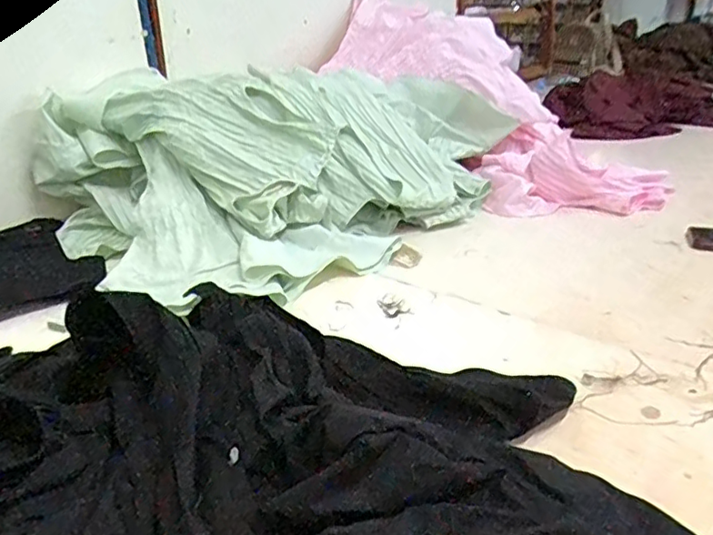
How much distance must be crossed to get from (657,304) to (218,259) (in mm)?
612

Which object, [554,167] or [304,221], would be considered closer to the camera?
[304,221]

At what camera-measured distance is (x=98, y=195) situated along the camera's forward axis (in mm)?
1054

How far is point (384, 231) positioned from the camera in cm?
107.3

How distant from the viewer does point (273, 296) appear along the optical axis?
820mm

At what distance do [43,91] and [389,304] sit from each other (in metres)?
0.737

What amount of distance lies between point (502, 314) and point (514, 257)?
183mm

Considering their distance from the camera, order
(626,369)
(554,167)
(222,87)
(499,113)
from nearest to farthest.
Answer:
(626,369) < (222,87) < (554,167) < (499,113)

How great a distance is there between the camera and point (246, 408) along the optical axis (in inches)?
20.14

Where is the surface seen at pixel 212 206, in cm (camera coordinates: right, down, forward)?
(-23.4, -9.8, 97.6)

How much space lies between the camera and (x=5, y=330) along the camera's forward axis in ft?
2.458

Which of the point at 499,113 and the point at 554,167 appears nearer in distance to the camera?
the point at 554,167

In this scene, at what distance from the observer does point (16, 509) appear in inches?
16.73

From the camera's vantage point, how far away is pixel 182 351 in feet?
1.870

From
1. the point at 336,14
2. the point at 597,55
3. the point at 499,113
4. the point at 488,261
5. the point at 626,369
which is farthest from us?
the point at 597,55

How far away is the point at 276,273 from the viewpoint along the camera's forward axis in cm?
84.3

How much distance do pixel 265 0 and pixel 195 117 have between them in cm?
48.5

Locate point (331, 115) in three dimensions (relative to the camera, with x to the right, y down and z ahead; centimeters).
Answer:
(-4.6, -28.2, 111.3)

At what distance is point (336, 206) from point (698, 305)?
1.861ft

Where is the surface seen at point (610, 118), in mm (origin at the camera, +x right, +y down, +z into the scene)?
(747, -437, 1771)

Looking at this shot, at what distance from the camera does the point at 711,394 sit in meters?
0.627

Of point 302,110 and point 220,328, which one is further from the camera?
point 302,110

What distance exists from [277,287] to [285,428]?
0.354 m
